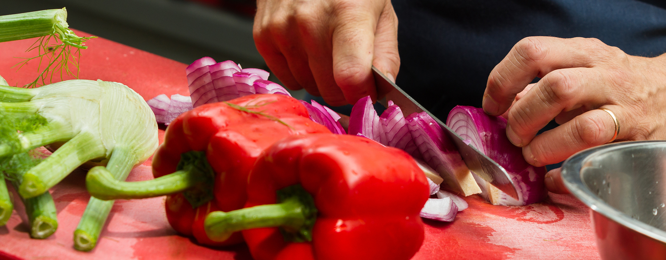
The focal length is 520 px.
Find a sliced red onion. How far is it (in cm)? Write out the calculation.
Location: (226, 82)
Edge pixels: (188, 80), (287, 92)
Apparent span = √((287 - 188)² + (92 - 80)²) = 100 px
Physical span ≈ 6.9 cm
Distance from the camera = focal length × physical span / apparent span = 520 × 6.9 / 100 = 35.9 cm
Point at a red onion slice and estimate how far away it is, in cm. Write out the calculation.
Location: (501, 153)
Edge pixels: (458, 106), (535, 201)
Apparent span = √((535 - 458)² + (201 - 106)²) = 122 px
Physical span ≈ 8.2 cm
Distance from the camera = focal length × physical span / apparent span = 520 × 8.2 / 122 = 35.0 cm
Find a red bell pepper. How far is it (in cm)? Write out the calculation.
Location: (210, 158)
Edge pixels: (100, 198), (301, 104)
Apparent span = √((301 - 100)² + (198 - 104)²) = 222 px
Physical span ≈ 10.1 cm
Distance from the camera = focal length × physical span / apparent span = 520 × 10.1 / 222 = 23.7 cm
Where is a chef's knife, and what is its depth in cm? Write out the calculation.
Location: (464, 149)
Edge pixels: (372, 71), (517, 195)
Apparent span = √((517 - 372)² + (195 - 71)²) = 191 px
Physical span ≈ 11.6 cm
Distance from the camera = focal length × physical span / apparent span = 520 × 11.6 / 191 = 31.6 cm
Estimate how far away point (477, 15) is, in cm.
46.8
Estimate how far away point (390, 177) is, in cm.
21.2
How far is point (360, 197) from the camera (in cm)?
20.6
